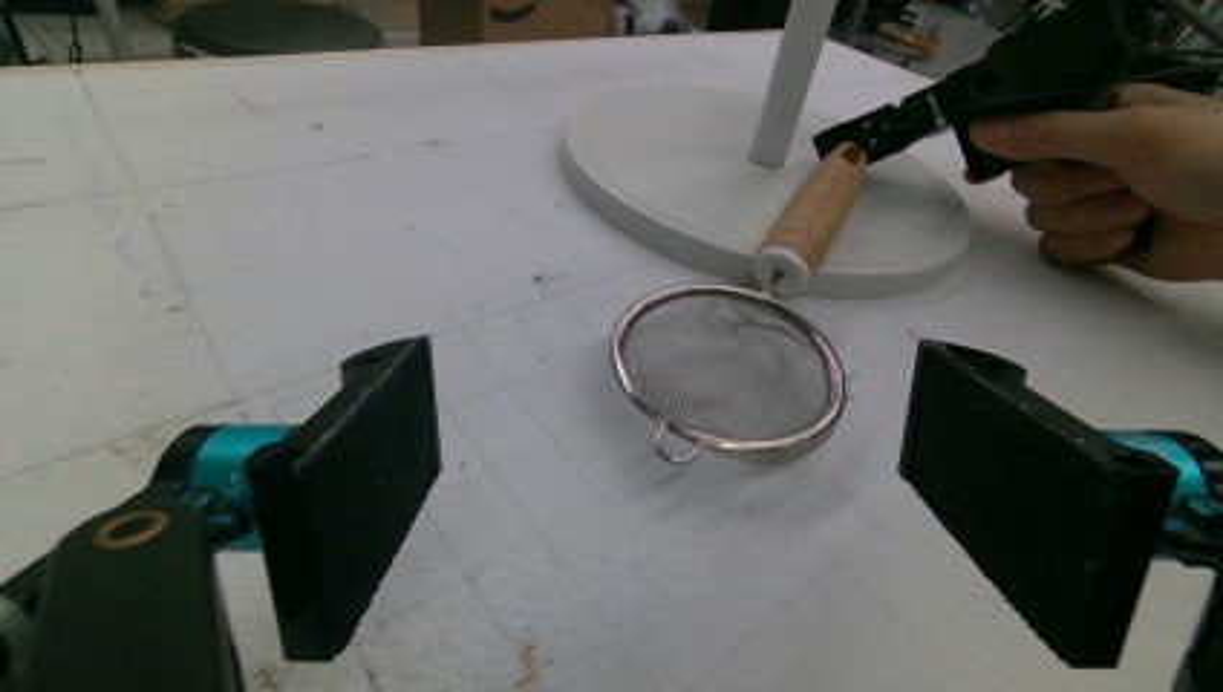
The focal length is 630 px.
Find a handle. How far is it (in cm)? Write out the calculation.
Location: (809, 223)
Edges: (791, 203), (837, 233)
Apparent span = √((837 - 791)² + (233 - 203)²) = 55 px
Physical span ≈ 2.2 cm
Depth = focal length · physical span / apparent span = 630 · 2.2 / 55 = 25.2 cm
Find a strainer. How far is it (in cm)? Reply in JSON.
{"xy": [728, 367], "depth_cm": 21.1}
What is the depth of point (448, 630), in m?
0.128
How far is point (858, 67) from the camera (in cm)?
56.5
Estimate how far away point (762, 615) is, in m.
0.142
